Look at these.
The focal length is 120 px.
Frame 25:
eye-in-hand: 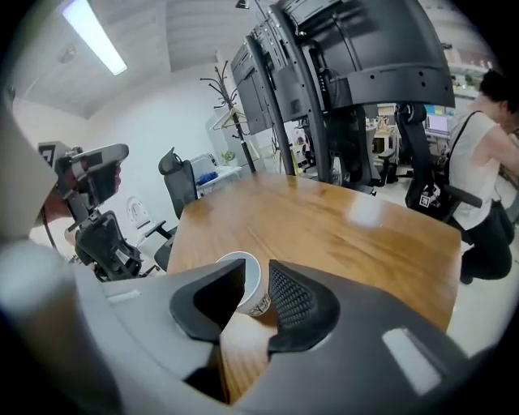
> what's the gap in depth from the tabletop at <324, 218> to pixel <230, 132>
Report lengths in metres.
1.142 metres
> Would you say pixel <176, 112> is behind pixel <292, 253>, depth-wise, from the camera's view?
Yep
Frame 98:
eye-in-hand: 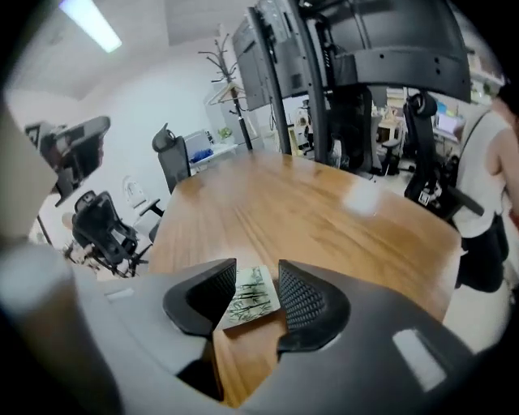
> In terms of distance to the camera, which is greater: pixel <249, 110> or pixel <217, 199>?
Pixel <249, 110>
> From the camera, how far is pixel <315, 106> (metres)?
0.303 metres
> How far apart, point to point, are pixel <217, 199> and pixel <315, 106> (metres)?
0.429 metres
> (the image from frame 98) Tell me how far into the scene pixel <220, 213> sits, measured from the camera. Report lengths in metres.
0.305 metres
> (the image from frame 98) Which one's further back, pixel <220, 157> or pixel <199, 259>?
Pixel <220, 157>
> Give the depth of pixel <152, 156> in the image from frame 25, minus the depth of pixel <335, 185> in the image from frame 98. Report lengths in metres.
1.247 metres
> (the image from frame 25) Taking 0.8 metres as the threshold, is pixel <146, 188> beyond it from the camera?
Yep
